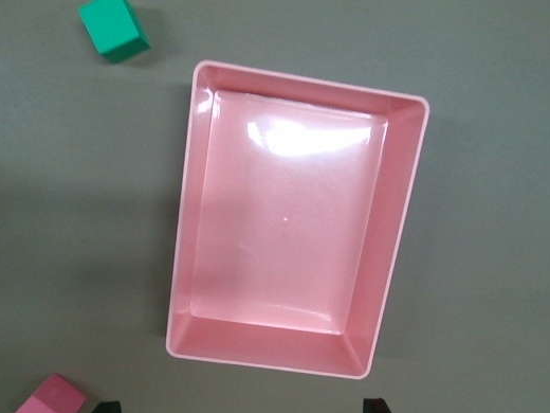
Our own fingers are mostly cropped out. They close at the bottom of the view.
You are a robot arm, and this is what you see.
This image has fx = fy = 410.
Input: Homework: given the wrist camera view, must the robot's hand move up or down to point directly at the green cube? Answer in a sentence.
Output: That's a move up.
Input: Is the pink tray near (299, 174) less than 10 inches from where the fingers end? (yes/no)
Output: no
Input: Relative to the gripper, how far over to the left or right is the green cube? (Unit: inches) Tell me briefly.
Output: Best guess: 5.9 inches left.
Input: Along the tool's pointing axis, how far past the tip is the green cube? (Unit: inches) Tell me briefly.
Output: 12.0 inches or so.
